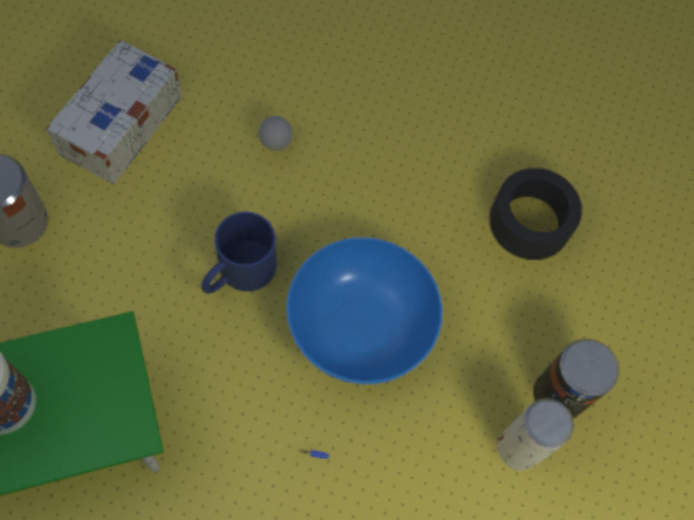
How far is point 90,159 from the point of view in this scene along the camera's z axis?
3.593 feet

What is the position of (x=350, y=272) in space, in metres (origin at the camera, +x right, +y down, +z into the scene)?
(0.004, 0.016, 1.080)

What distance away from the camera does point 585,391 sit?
92.5 centimetres

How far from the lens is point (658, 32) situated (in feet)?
4.229

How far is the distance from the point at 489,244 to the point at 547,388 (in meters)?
0.223

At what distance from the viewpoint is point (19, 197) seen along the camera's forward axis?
99.6cm

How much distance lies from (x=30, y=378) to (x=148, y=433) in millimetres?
136

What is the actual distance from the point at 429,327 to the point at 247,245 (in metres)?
0.254

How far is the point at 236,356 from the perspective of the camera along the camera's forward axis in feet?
3.417

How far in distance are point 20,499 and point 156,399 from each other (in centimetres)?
18.3

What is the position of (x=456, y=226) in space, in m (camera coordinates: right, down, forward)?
(0.144, -0.044, 1.134)

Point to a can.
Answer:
[578,376]

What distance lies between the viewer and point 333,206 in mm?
1135

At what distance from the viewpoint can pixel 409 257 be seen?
1051 mm

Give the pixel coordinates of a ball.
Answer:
[275,133]

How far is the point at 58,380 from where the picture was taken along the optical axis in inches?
34.83
